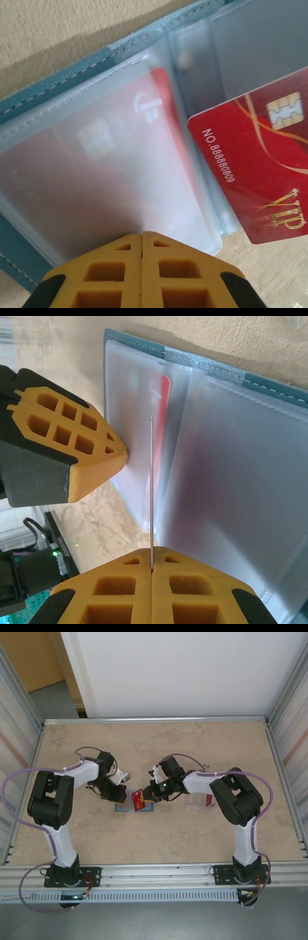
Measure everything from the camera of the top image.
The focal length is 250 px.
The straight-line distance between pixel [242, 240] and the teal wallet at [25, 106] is 13.2 cm.
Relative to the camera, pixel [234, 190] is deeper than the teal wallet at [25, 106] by 3.4 cm.
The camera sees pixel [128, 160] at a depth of 7.9 cm.
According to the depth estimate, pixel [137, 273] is 6.4 cm from the camera.
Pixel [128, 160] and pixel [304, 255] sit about 18.7 cm from each other.
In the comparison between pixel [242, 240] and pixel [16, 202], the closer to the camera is pixel [16, 202].
